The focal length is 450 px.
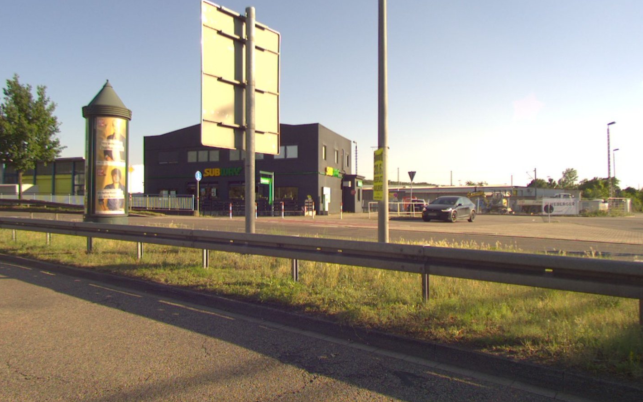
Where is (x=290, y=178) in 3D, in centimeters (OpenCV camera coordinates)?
(-263, -180, 3769)

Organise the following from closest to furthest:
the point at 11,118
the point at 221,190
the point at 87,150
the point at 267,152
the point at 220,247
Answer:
1. the point at 220,247
2. the point at 267,152
3. the point at 87,150
4. the point at 11,118
5. the point at 221,190

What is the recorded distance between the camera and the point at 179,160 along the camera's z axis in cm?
4126

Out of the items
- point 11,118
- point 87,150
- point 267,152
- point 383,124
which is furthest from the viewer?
point 11,118

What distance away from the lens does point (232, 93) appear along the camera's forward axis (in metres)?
10.0

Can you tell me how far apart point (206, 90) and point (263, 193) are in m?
29.1

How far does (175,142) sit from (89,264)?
1368 inches

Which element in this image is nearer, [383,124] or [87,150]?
[383,124]

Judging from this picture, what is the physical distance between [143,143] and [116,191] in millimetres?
28812

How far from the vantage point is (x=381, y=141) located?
822cm

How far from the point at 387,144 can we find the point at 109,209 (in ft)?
38.0

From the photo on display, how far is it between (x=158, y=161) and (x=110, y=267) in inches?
1427

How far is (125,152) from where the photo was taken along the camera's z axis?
16209 millimetres

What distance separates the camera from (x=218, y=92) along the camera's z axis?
963 centimetres

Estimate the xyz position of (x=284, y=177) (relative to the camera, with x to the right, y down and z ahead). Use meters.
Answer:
(-3.11, -1.92, 37.74)

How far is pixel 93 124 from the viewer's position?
15.5 meters

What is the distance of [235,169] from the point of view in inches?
1549

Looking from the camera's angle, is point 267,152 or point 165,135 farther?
point 165,135

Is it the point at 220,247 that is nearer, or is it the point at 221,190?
the point at 220,247

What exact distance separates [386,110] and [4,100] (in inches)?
1407

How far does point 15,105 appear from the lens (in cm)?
3306

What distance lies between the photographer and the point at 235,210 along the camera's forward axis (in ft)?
118

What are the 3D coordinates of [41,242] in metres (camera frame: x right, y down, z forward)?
(-7.74, 1.11, 12.04)
